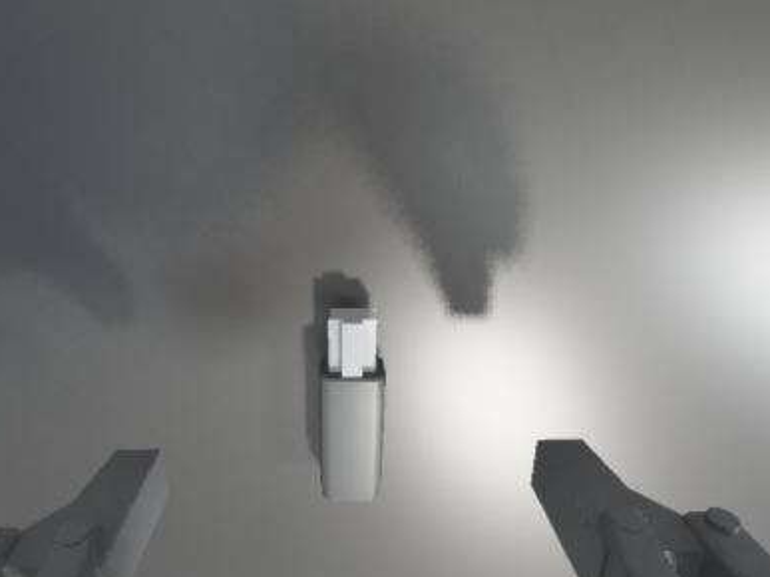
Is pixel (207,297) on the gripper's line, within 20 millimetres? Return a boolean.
False
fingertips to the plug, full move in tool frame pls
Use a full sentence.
The gripper-frame move from the fingertips to the plug is 1 millimetre to the right, 2 millimetres up and 21 millimetres forward.
